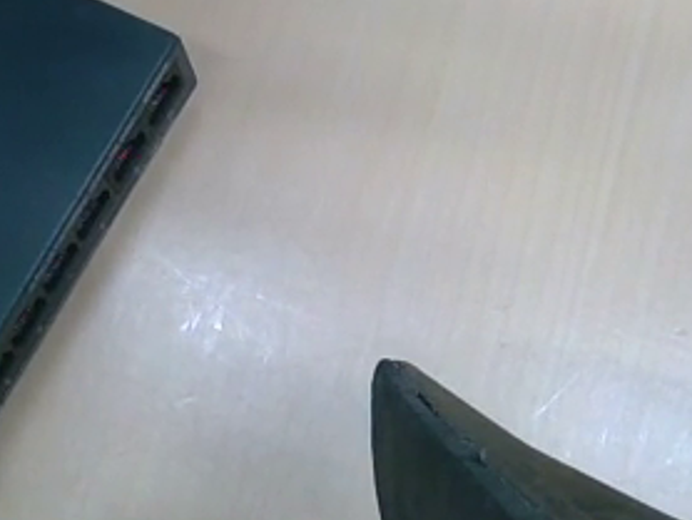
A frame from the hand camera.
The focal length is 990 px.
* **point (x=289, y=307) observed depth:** 22.9 cm
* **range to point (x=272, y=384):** 22.4 cm
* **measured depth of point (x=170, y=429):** 22.2 cm
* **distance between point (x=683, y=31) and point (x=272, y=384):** 12.5 cm
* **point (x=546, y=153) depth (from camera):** 23.6 cm
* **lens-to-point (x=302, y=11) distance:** 24.9 cm
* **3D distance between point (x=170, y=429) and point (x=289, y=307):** 3.9 cm
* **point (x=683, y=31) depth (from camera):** 24.2 cm
